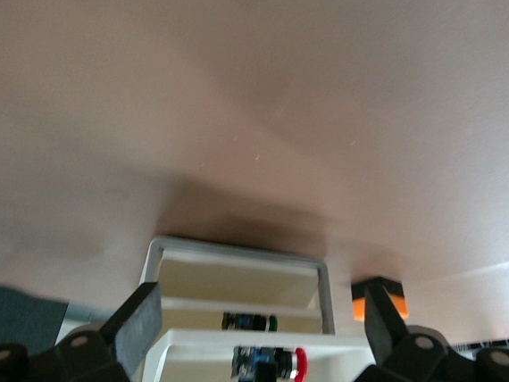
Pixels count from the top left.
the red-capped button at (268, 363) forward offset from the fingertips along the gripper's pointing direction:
18.4 centimetres
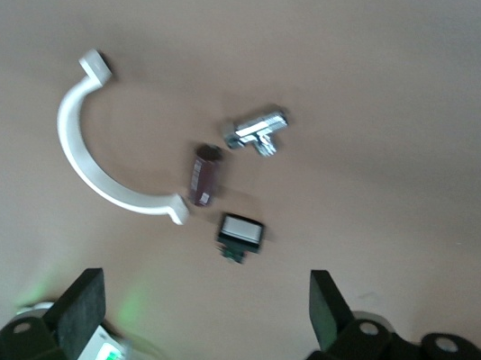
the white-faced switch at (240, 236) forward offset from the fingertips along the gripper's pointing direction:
21.4 centimetres
